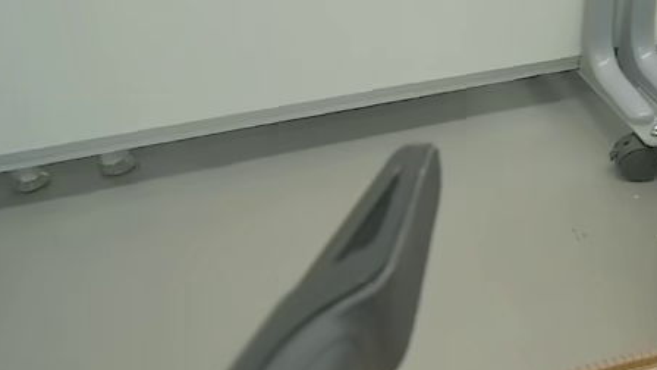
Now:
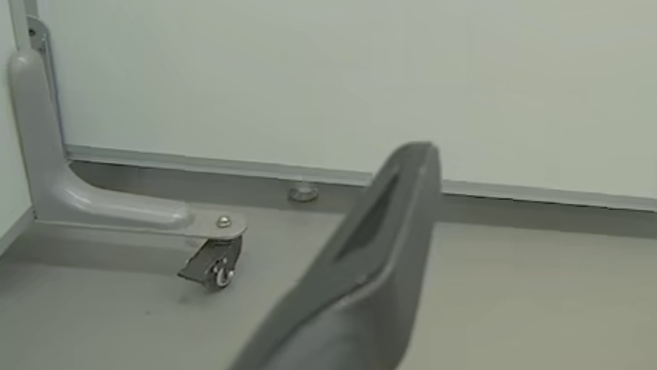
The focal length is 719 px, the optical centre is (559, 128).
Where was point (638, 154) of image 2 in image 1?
[409, 35]
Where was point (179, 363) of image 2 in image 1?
out of view
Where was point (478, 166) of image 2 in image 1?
[230, 94]
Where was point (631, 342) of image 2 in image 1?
[448, 234]
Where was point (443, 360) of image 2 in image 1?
[242, 318]
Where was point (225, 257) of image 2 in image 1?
out of view
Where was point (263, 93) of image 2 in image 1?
out of view
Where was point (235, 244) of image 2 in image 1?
out of view
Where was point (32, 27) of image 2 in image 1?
out of view
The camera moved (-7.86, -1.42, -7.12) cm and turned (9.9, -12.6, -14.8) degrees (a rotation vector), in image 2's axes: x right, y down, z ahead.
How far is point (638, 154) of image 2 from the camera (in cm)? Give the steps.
Match in image 1: (409, 35)
Lens distortion: small
Without the rotation = (409, 35) rotated by (-9.9, 12.6, 14.8) degrees = (581, 145)
Shift in x = 581 - 638 = -57 px
Pixels from centre = 581 - 559 = 22 px
Depth = (focal length * move right - pixels from centre * move ahead) / shift = (719 * (-7.86) - 22 * (-7.12)) / (-57) = (-5651.34 - (-156.64)) / (-57) = -5494.7 / (-57) = 96.4 cm
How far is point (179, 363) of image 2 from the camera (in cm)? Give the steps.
Match in image 1: out of view, so can't triangulate
Estimated depth ~ 70.7 cm
